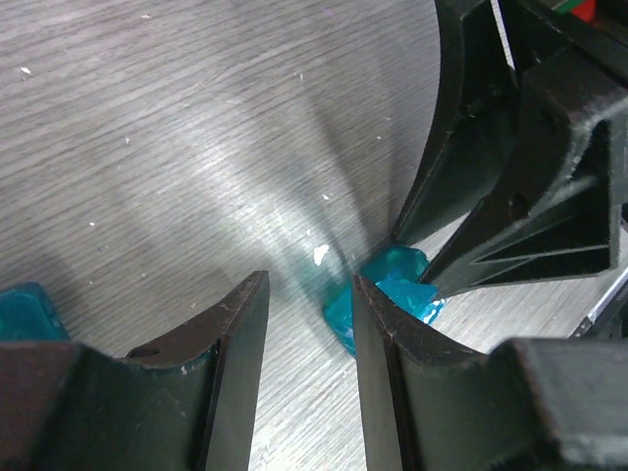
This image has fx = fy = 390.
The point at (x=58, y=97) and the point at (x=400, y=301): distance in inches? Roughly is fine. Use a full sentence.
Measured point to point, the point at (x=58, y=97) and the point at (x=400, y=301) are 6 inches apart.
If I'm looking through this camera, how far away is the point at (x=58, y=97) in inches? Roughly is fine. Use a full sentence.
The distance between the lens and the point at (x=58, y=97) is 5 inches.
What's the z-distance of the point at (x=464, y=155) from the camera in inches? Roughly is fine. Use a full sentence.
The photo places the point at (x=464, y=155) at a depth of 6 inches.
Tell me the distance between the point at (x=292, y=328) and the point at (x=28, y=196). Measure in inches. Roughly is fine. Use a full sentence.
The estimated distance from the point at (x=28, y=196) to the point at (x=292, y=328) is 5 inches.
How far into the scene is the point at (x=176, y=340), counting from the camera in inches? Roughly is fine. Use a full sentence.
From the lens, the point at (x=176, y=340) is about 3 inches away.
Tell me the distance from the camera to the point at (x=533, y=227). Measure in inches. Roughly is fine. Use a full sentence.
The point at (x=533, y=227) sits 6 inches from the camera.
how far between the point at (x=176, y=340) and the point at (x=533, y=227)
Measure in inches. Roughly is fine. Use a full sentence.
The actual distance between the point at (x=176, y=340) and the point at (x=533, y=227) is close to 5 inches.
